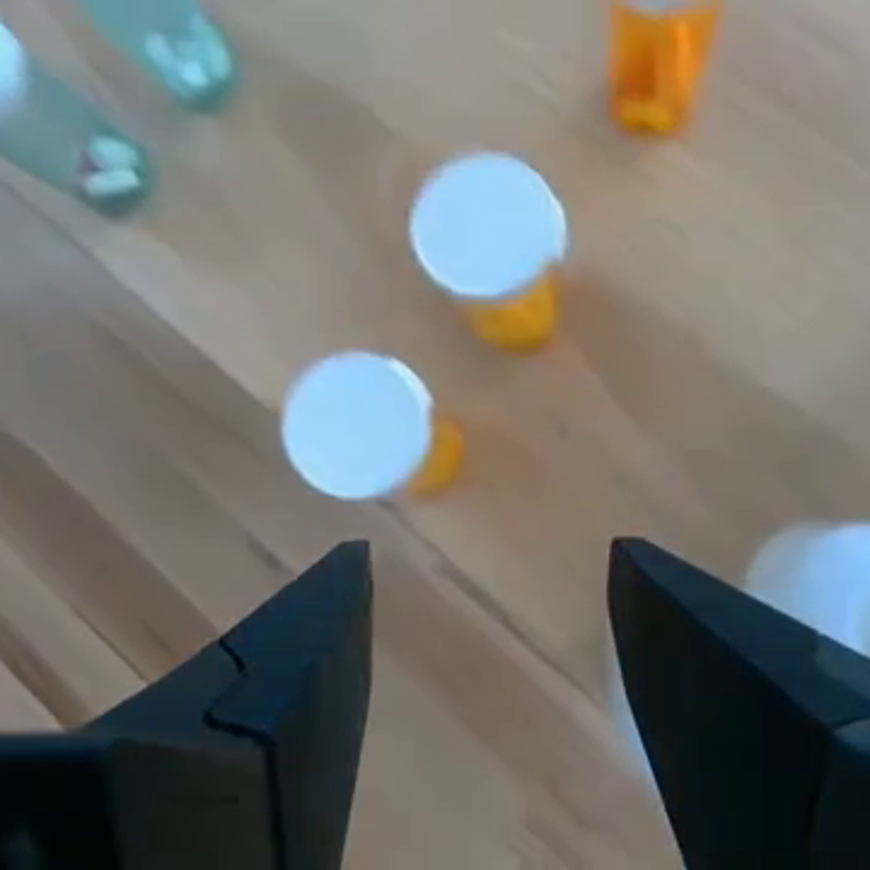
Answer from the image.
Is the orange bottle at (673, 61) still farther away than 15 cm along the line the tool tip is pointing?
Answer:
No.
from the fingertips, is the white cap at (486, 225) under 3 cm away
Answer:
No.
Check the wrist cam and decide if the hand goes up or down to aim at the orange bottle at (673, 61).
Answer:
up
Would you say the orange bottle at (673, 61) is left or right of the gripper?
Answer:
right
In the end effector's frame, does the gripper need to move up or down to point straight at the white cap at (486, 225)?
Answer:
Up.
